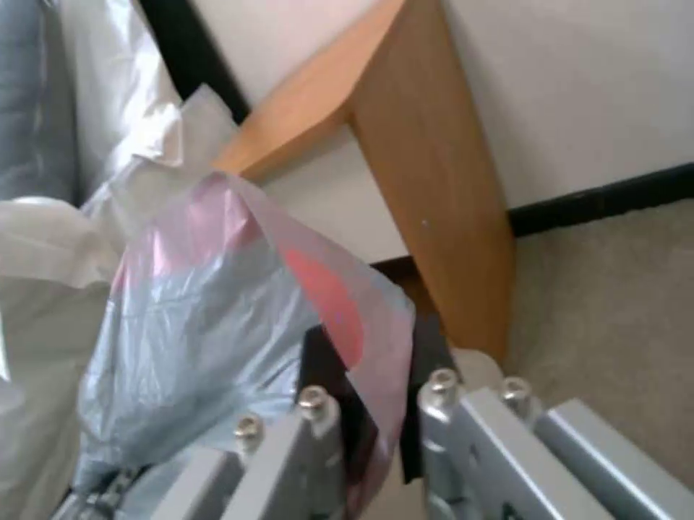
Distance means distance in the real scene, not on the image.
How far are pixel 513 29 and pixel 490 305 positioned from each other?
13.24 inches

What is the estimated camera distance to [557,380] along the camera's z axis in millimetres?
561

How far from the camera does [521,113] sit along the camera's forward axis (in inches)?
24.07

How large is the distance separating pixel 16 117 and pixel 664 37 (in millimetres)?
997

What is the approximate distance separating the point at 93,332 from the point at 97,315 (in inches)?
0.82

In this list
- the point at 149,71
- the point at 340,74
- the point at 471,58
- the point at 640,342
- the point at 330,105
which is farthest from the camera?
the point at 149,71

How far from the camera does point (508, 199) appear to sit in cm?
71.7

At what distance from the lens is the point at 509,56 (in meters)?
0.568

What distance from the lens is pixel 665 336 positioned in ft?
1.637

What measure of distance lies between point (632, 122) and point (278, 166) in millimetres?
547

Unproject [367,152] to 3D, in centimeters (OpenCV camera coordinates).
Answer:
(2.2, -9.2, 38.7)

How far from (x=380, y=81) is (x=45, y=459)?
58.8cm

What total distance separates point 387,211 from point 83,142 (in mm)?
654

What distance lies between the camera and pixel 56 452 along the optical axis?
0.492 metres

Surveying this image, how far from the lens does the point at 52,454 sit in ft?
1.601

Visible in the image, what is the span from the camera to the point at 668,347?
0.490 m

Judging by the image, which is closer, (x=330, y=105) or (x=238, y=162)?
(x=330, y=105)

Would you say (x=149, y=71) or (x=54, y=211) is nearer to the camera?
(x=54, y=211)

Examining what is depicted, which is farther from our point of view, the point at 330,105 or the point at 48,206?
the point at 48,206

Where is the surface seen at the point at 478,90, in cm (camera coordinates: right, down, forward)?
(23.2, -23.1, 62.1)

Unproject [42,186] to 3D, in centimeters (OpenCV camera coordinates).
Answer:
(-53.8, -10.3, 61.3)

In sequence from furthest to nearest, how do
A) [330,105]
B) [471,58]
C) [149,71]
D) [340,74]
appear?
[149,71] > [471,58] > [340,74] > [330,105]

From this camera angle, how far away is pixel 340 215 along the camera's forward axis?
1.441 ft
